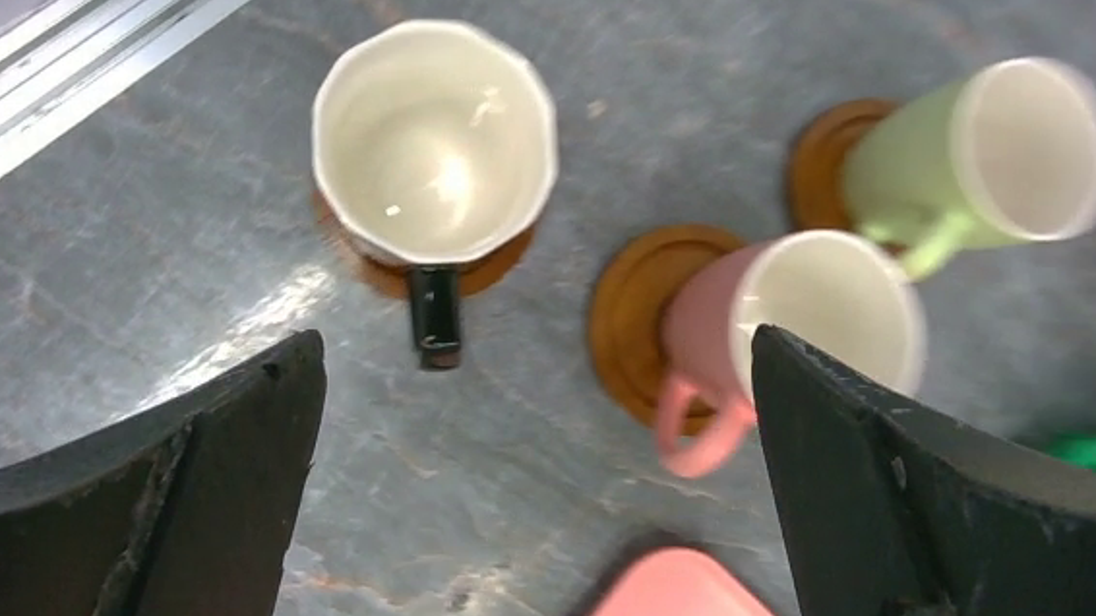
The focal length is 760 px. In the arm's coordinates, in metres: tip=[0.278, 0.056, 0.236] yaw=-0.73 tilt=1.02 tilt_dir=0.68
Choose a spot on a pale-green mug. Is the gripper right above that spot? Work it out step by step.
Pale-green mug: at (1005, 155)
Spot straight below the gripper: (452, 354)
Offset right in the picture ≈ 0.282 m
Offset up in the picture ≈ 0.098 m
Picture right, in the arm's axes = (cos(yaw), sin(yaw)) = (cos(-0.73), sin(-0.73)) = (0.745, -0.667)
Picture up, in the arm's axes = (-sin(yaw), cos(yaw)) = (0.667, 0.745)
Move = offset right · picture right + offset up · picture up = 0.282 · (0.745, -0.667) + 0.098 · (0.667, 0.745) = (0.275, -0.115) m
Goal = tip + move = (0.278, 0.056) + (0.275, -0.115) = (0.553, -0.059) m
Length of the move = √(0.275² + (-0.115)²) = 0.298 m
Lined up (within 0.02 m)? 0.298 ≥ 0.02, so no
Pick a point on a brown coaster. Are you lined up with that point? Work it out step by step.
Brown coaster: at (661, 260)
Spot straight below the gripper: (452, 354)
Offset right in the picture ≈ 0.119 m
Offset up in the picture ≈ 0.047 m
Picture right, in the arm's axes = (cos(yaw), sin(yaw)) = (cos(-0.73), sin(-0.73)) = (0.745, -0.667)
Picture up, in the arm's axes = (-sin(yaw), cos(yaw)) = (0.667, 0.745)
Move = offset right · picture right + offset up · picture up = 0.119 · (0.745, -0.667) + 0.047 · (0.667, 0.745) = (0.120, -0.044) m
Goal = tip + move = (0.278, 0.056) + (0.120, -0.044) = (0.398, 0.012) m
Length of the move = √(0.120² + (-0.044)²) = 0.128 m
Lined up (within 0.02 m)? 0.128 ≥ 0.02, so no
